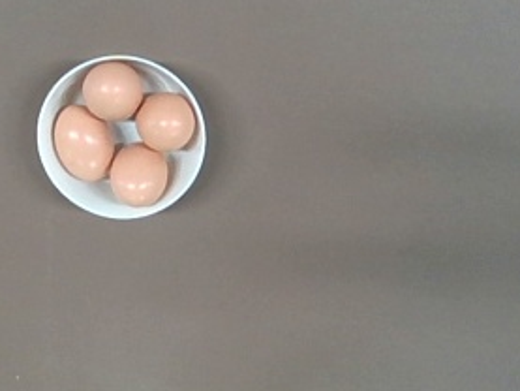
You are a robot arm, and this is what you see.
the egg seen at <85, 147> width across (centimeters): 5
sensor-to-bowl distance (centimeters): 53
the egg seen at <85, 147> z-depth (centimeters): 52
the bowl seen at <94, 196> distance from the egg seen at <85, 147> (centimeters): 4
